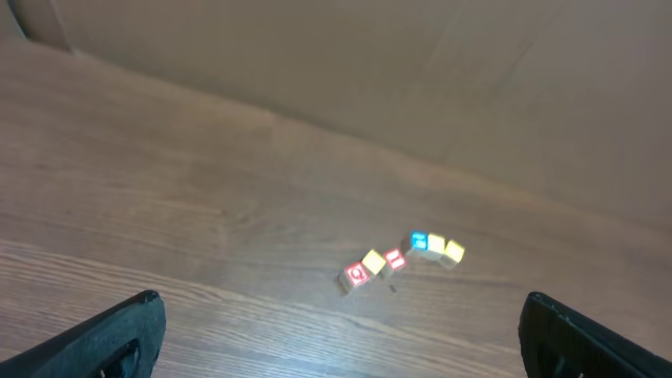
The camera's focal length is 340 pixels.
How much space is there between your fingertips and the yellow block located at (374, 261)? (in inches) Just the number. 17.4
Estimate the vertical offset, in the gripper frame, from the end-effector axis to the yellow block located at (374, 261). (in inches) down by 10.2
